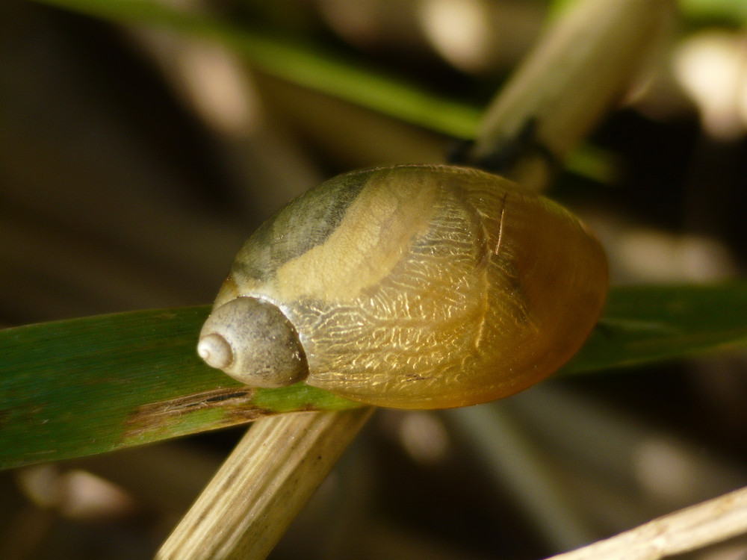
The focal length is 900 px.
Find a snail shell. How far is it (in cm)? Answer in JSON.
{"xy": [410, 290], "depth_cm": 2.7}
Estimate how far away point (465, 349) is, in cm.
2.7
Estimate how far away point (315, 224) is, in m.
0.027
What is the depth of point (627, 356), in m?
0.033
